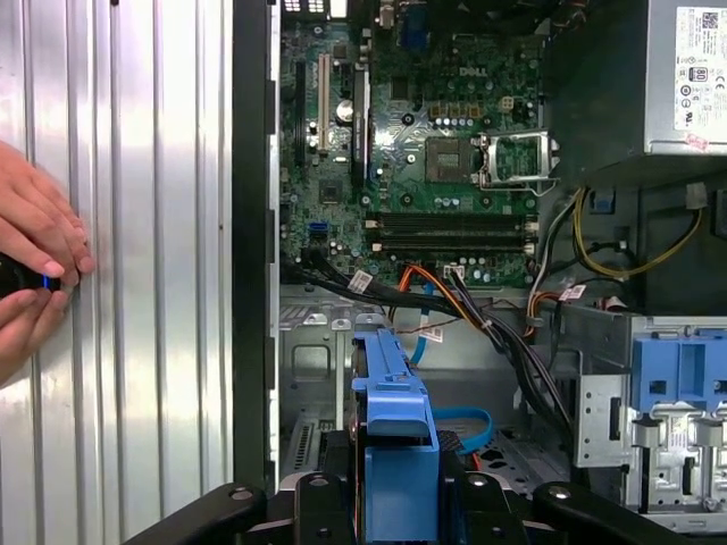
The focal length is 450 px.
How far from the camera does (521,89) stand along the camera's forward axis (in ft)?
1.393

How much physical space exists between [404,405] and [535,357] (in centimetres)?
26.4

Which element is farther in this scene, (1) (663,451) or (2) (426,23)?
(2) (426,23)

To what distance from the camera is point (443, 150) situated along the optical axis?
1.387 feet

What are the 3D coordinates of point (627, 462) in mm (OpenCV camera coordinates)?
(175, 121, 292)

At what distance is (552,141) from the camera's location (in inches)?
15.77

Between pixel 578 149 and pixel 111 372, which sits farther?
pixel 111 372

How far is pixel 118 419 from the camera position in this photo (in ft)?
1.442

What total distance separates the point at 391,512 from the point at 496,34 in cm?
42.9

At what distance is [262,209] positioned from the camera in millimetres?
265

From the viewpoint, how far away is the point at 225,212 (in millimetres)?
433

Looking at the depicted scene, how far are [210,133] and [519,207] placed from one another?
30.4cm

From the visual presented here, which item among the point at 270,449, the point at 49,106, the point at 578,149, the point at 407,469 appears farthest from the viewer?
the point at 49,106

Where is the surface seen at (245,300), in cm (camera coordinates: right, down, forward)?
(-6.7, 1.3, 26.4)

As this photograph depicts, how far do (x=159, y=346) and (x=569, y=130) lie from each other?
427mm

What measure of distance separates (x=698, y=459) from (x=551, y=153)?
26.0 cm

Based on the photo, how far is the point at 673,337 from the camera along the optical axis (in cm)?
28.6

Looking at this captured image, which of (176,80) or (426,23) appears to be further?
(176,80)

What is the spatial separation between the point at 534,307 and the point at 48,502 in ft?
1.654

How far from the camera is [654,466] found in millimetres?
293

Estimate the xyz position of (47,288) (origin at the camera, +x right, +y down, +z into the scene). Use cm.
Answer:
(-28.2, 1.0, 40.0)

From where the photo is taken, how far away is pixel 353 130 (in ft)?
1.157

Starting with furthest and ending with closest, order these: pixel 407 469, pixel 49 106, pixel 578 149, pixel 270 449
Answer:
pixel 49 106
pixel 578 149
pixel 270 449
pixel 407 469
